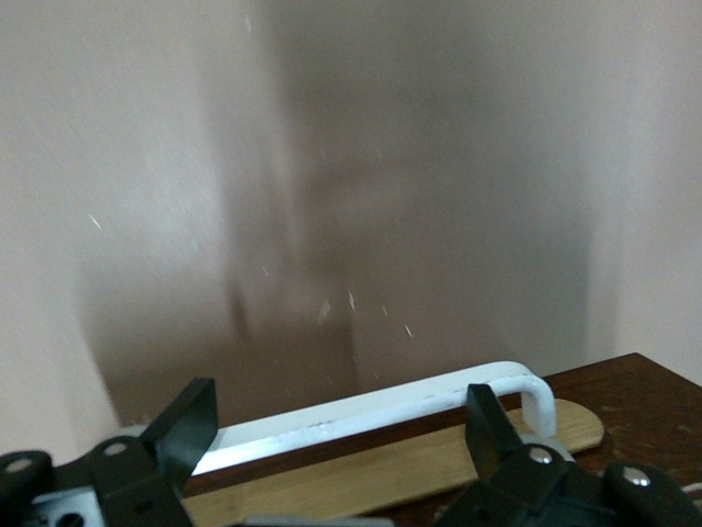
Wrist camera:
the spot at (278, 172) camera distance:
0.26m
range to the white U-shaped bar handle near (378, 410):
0.15m
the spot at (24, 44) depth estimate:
0.22m
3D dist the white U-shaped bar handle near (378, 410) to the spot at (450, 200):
0.17m
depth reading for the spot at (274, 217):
0.27m
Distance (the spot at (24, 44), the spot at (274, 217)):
0.15m
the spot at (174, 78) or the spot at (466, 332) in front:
the spot at (174, 78)
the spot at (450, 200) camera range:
0.29m
